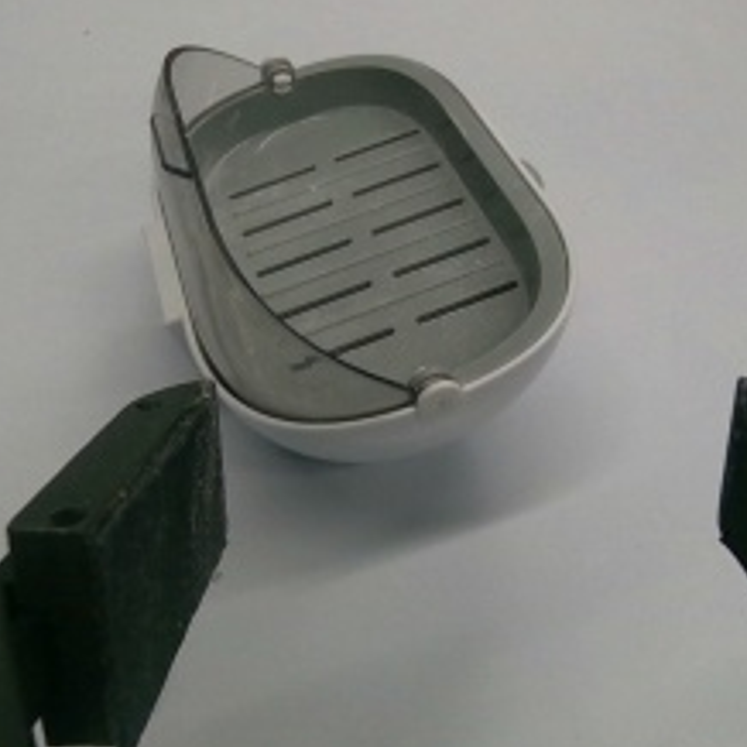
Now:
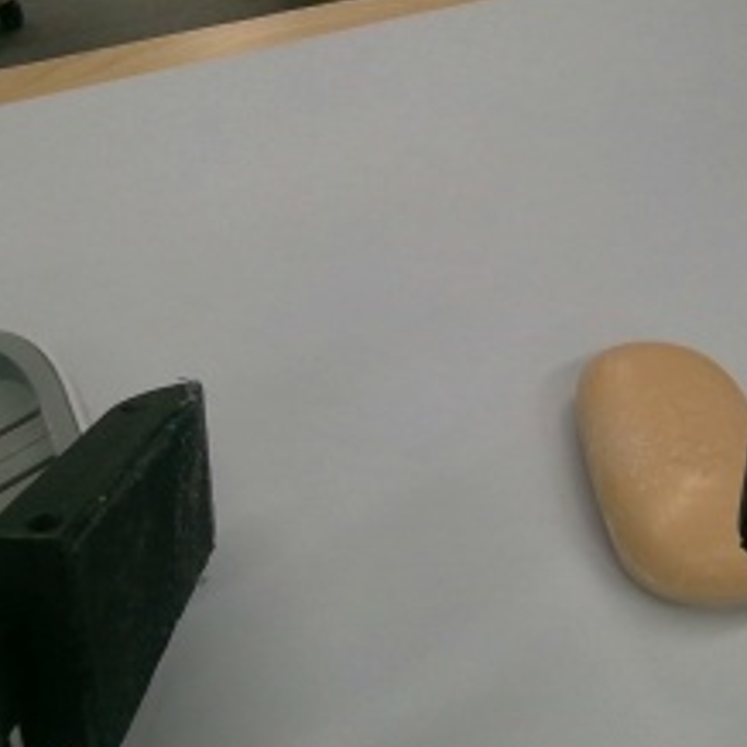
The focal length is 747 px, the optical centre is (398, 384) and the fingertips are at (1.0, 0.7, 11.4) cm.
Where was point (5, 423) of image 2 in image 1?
[386, 137]
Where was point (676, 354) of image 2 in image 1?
out of view
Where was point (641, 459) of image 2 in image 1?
out of view
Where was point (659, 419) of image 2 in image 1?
out of view
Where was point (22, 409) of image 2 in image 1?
[400, 128]
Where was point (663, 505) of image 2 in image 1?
out of view
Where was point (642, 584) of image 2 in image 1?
out of view
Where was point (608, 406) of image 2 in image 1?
out of view
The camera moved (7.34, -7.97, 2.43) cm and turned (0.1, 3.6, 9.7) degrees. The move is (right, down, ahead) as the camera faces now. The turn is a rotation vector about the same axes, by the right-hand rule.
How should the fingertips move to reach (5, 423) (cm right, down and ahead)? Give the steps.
Same point in image 1: (386, 137)
Lens distortion: small
Corrected for the turn = (386, 137) rotated by (-0.1, -3.6, -9.7) degrees = (298, 147)
Disparity in x = 298 − 5 = 293 px
Pixels from centre = 298 − 398 = -100 px
Depth = (focal length × move right − pixels from centre × move ahead) ÷ disparity = (747 × 7.34 − (-100) × 2.43) ÷ 293 = (5482.98 − (-243)) ÷ 293 = 5725.98 ÷ 293 = 19.5 cm
Right of the camera = (x − centre x) × depth ÷ focal length = (5 − 398) × 19.5 ÷ 747 = -10.3 cm
Down from the camera = (y − centre y) × depth ÷ focal length = (423 − 384) × 19.5 ÷ 747 = 1.0 cm
Offset = (right, down, depth) − fingertips = (-10.3, 1.0, 19.5) − (1.0, 0.7, 11.4) = (-11.3, 0.3, 8.1) cm
Between the fingers? no
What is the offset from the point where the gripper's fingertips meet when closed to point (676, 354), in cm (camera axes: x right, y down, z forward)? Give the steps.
Same point in image 1: out of view, so can't triangulate
Depth ≈ 24.8 cm
Right of the camera = (x − centre x) × depth ÷ focal length = (676 − 398) × 24.8 ÷ 747 = 9.2 cm
Down from the camera = (y − centre y) × depth ÷ focal length = (354 − 384) × 24.8 ÷ 747 = -1.0 cm
Offset = (right, down, depth) − fingertips = (9.2, -1.0, 24.8) − (1.0, 0.7, 11.4) = (8.2, -1.7, 13.4) cm
Between the fingers? no
